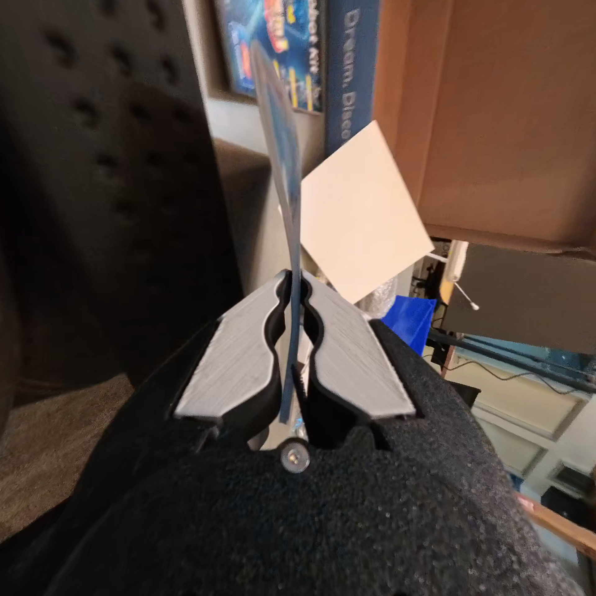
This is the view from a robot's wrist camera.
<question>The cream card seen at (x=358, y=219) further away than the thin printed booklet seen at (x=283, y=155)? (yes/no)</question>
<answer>yes</answer>
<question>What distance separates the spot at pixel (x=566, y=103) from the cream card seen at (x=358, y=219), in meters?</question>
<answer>~0.280 m</answer>
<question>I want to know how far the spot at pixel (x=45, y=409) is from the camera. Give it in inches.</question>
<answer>~29.7 in</answer>
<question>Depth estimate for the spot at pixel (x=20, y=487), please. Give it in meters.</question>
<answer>~0.758 m</answer>
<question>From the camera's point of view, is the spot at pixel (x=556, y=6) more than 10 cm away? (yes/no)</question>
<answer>yes</answer>
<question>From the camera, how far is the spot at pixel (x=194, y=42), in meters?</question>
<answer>~0.155 m</answer>
